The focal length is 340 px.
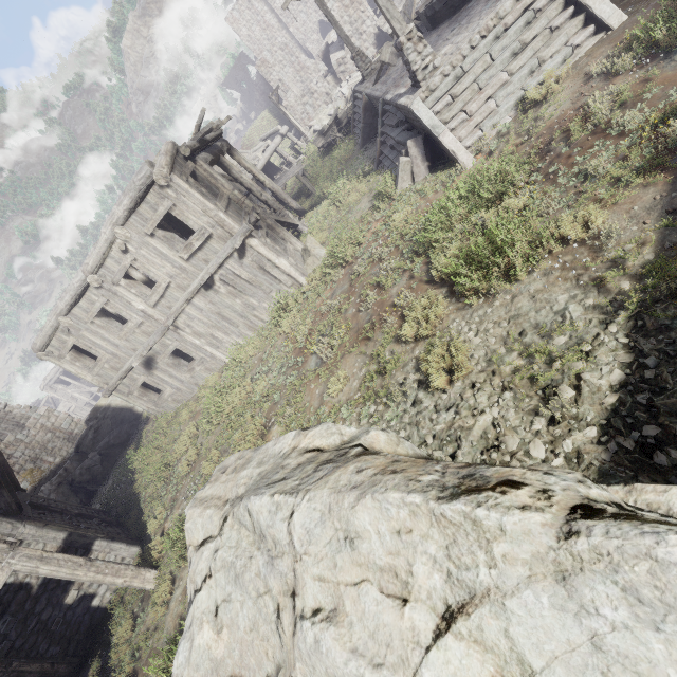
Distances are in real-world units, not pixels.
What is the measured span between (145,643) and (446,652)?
27.5ft

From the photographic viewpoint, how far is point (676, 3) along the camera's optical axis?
597cm

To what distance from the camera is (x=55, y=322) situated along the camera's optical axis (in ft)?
39.3

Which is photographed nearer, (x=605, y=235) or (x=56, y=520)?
(x=605, y=235)

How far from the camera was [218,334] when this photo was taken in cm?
1264

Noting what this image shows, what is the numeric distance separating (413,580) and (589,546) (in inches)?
38.7

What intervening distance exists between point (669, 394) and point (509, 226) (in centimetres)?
302

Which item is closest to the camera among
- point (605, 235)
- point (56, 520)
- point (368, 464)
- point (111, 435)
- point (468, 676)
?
point (468, 676)

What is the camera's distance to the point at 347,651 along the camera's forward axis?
211 centimetres

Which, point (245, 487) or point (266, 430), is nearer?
point (245, 487)

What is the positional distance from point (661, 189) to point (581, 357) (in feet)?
8.50

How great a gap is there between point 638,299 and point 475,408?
2.23 metres

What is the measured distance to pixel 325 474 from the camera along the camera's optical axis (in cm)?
299

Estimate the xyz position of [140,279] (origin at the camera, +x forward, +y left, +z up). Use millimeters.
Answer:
(15883, 9306, 2755)

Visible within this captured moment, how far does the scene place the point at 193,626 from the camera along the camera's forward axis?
12.5 feet

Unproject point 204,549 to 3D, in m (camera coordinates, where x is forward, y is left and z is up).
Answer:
(4.11, 1.62, -2.56)

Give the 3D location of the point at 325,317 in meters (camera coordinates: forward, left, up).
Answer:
(9.43, 0.37, 0.57)

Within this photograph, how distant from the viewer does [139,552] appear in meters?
9.80

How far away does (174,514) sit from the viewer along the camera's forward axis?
9523 millimetres

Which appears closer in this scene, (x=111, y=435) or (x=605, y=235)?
(x=605, y=235)

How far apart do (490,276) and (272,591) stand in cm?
536

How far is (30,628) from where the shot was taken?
816 centimetres

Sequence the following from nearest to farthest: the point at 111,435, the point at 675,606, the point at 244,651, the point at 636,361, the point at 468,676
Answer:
the point at 675,606 < the point at 468,676 < the point at 244,651 < the point at 636,361 < the point at 111,435
